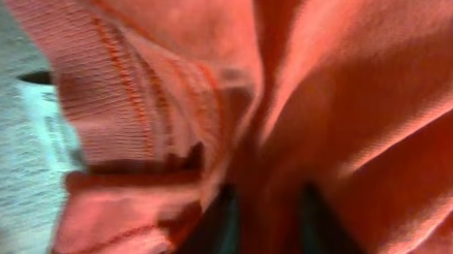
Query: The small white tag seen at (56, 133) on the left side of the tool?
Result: Yes.
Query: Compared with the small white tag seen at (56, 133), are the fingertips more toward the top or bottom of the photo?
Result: The fingertips are nearer the bottom of the photo than the small white tag seen at (56, 133).
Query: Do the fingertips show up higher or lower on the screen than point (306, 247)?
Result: In the shot, the fingertips appear higher than point (306, 247).
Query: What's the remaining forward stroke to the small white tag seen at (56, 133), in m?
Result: 0.006m ahead.
